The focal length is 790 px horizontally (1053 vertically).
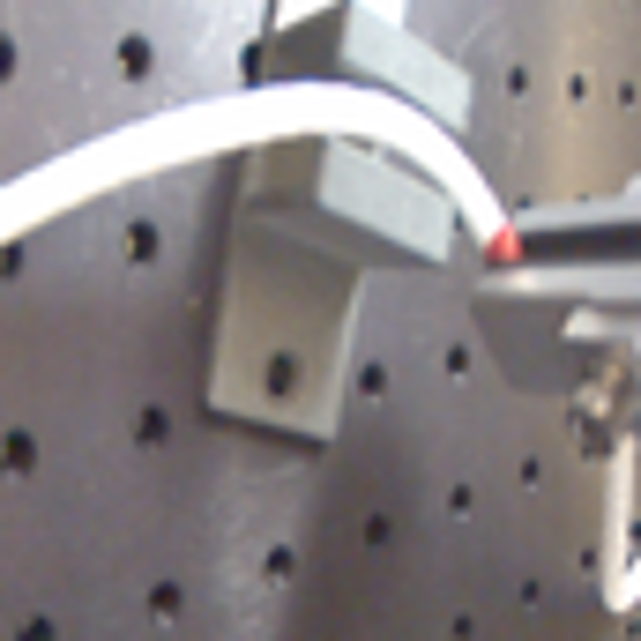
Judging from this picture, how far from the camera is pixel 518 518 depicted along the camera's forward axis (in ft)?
0.63

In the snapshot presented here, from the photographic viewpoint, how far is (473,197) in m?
0.13

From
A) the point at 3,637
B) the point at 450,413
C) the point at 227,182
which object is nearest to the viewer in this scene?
the point at 3,637

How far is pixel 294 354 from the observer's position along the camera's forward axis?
0.15 metres

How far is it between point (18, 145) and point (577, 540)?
16.4cm

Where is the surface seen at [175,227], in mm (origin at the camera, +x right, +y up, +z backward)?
(-26, 12, -139)

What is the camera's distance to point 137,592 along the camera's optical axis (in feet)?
0.45

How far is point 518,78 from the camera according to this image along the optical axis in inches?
7.61

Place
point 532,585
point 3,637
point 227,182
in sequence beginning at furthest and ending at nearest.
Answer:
point 532,585, point 227,182, point 3,637

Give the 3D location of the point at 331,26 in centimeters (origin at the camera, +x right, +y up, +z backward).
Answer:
(0.2, 3.7, -12.7)

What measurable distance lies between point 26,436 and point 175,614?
37mm

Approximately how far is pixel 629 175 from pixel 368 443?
0.11 m

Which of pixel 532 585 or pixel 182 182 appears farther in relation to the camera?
pixel 532 585

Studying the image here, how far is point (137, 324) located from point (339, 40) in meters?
0.05

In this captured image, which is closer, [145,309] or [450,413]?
[145,309]

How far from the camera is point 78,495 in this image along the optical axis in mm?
130

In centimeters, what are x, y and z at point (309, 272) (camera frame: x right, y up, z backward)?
(-0.2, 0.7, -15.1)

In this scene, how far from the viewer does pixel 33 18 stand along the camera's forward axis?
0.401 ft

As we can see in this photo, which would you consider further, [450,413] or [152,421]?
[450,413]

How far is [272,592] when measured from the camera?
15.3cm

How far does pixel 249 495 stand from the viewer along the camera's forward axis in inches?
5.86

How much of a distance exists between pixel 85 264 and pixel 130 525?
36 millimetres

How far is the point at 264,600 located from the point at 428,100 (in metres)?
0.08
